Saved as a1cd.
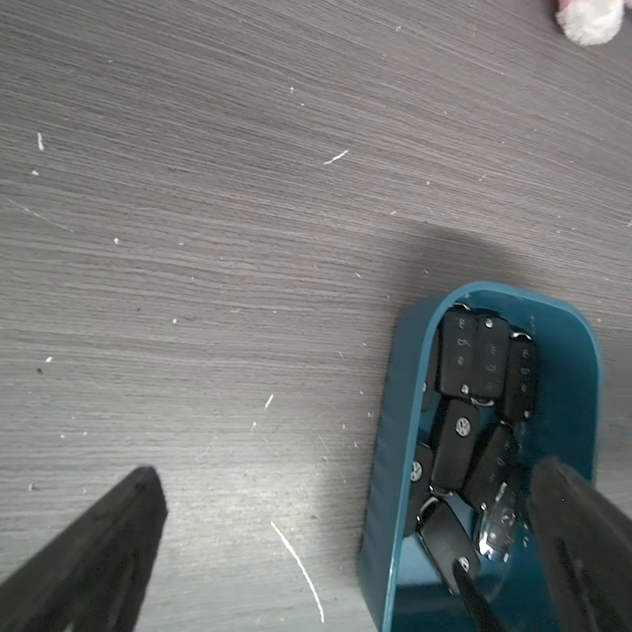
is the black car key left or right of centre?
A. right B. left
A. right

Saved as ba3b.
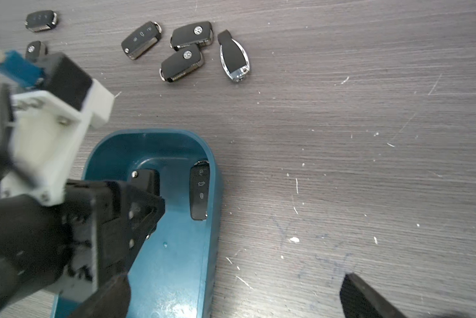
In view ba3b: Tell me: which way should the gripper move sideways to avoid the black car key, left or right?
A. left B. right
B. right

